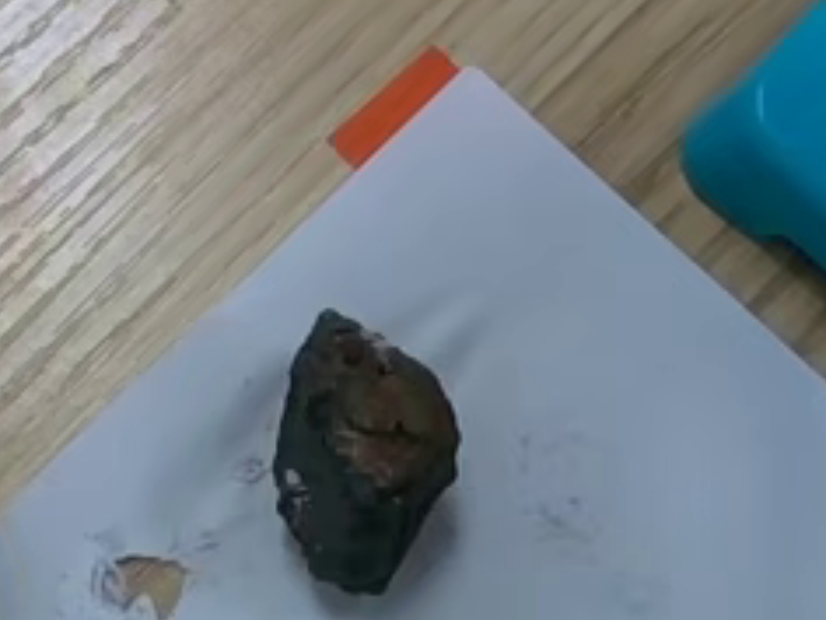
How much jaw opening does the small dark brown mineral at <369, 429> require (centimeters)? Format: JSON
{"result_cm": 1.9}
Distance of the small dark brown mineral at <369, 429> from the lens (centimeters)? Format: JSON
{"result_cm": 13.7}
